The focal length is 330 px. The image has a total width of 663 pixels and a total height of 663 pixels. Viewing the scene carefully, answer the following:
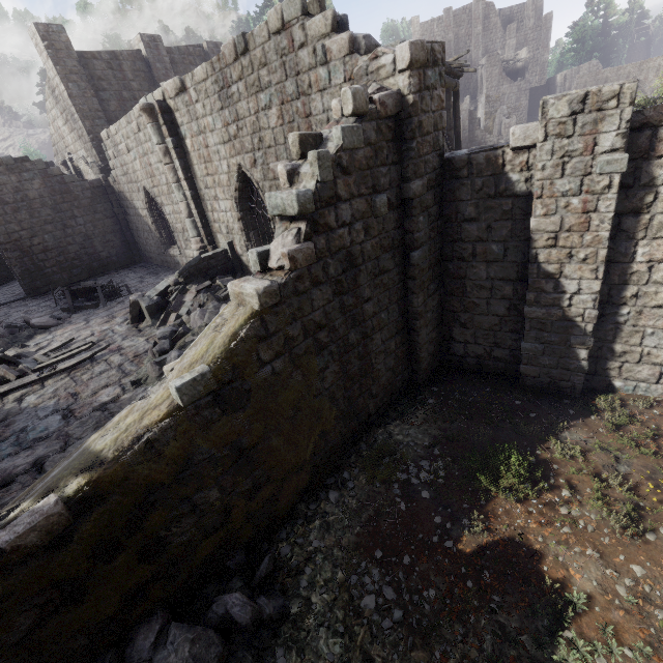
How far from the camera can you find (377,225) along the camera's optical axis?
6668 mm

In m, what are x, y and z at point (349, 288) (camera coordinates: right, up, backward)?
(0.36, 0.84, -6.51)

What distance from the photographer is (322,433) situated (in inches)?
268

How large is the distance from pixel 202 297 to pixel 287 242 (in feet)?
23.0

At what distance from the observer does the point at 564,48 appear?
76.8 metres

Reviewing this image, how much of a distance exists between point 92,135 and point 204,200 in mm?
11112

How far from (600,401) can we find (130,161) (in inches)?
792

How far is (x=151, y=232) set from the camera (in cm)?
1805

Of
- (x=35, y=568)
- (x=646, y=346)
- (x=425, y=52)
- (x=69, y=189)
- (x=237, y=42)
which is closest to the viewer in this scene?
(x=35, y=568)

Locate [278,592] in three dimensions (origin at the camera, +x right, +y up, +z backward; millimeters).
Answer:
(-856, -4178, -5316)

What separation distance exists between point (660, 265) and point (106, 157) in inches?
958

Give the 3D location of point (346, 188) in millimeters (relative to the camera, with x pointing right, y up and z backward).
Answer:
(264, 2521, -5824)

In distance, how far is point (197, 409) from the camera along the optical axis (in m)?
4.67

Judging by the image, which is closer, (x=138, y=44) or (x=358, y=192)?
(x=358, y=192)

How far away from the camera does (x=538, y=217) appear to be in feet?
21.8

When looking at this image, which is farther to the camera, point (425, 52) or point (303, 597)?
point (425, 52)

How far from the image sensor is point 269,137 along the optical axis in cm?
912

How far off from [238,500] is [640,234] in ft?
29.0

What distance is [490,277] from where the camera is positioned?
26.4ft

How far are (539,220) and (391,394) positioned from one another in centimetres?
507

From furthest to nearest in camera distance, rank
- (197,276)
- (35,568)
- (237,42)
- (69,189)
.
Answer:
1. (69,189)
2. (197,276)
3. (237,42)
4. (35,568)

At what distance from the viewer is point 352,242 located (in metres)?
6.27

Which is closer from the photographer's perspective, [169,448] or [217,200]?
[169,448]
